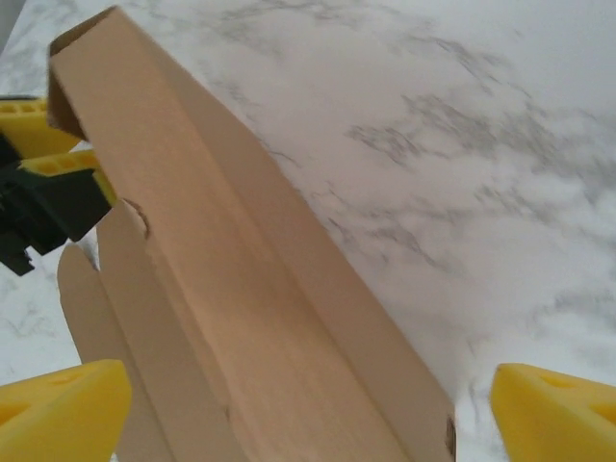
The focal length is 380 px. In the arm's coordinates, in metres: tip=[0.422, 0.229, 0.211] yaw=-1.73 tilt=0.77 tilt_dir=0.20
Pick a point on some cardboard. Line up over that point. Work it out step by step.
Cardboard: pixel (268, 355)
Where the gripper would land: (348, 370)
Error right in the image ≈ -0.028 m
Error up in the image ≈ 0.005 m
Image right, in the arm's axes = (cos(yaw), sin(yaw)) = (cos(-1.73), sin(-1.73)) = (-0.159, -0.987)
Image up, in the arm's axes = (-sin(yaw), cos(yaw)) = (0.987, -0.159)
Move = error right * image right + error up * image up = -0.028 * (-0.159, -0.987) + 0.005 * (0.987, -0.159) = (0.009, 0.027) m
New position = tip + move = (0.422, 0.229) + (0.009, 0.027) = (0.431, 0.256) m
Length of the move = sqrt(0.009^2 + 0.027^2) = 0.028 m
Lined up before moving (within 0.02 m)? 0.028 >= 0.02, so no
